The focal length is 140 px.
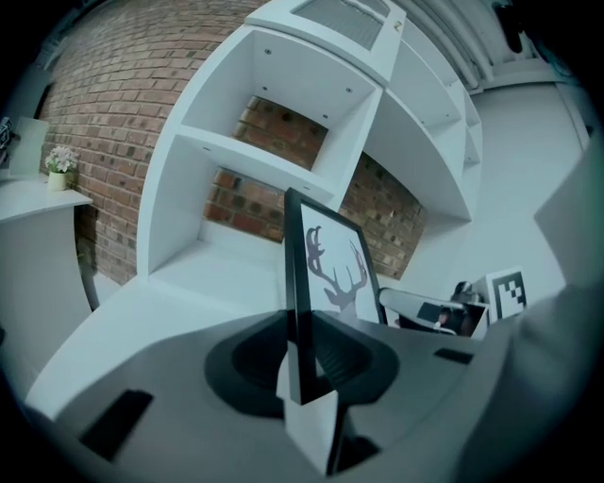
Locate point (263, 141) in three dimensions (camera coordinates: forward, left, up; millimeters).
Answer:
(416, 124, 342)

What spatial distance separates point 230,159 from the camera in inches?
8.88

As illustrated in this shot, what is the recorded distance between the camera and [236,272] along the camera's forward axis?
32.4cm

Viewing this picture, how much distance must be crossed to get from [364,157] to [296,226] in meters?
0.59

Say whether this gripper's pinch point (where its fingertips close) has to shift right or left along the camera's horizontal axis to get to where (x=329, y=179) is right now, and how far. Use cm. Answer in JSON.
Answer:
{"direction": "right", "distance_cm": 4.7}

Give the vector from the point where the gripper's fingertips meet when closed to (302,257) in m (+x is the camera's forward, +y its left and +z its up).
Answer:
(0.013, 0.006, 0.040)

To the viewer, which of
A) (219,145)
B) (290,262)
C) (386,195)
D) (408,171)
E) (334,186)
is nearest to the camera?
(290,262)

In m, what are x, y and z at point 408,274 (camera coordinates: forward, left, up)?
(0.664, -0.591, -0.178)

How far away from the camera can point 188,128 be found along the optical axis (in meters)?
0.13

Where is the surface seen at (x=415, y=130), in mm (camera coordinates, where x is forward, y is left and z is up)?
(235, -279, 270)

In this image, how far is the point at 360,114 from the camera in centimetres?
20.9

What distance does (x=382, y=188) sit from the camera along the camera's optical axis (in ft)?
1.93

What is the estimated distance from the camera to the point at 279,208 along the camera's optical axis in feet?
1.65

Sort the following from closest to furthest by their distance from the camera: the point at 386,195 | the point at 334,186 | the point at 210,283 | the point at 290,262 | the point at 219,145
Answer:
the point at 290,262, the point at 219,145, the point at 334,186, the point at 210,283, the point at 386,195

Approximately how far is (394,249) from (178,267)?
36.44 inches

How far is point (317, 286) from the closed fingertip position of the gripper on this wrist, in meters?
0.02

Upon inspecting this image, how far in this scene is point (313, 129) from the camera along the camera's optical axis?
1.449 feet

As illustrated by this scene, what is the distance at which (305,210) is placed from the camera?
0.15 m

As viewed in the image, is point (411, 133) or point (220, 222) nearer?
point (411, 133)

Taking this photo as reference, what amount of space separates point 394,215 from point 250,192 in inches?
27.10

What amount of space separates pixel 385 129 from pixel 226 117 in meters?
0.40

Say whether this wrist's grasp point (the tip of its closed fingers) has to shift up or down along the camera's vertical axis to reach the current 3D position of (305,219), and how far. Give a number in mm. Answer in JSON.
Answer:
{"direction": "up", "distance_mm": 76}

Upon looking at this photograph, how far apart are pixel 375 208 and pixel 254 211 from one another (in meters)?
0.53

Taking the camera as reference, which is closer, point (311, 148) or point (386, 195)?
point (311, 148)

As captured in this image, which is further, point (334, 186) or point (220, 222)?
point (220, 222)

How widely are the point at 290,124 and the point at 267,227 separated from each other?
0.39 m

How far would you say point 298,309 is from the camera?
10.4 centimetres
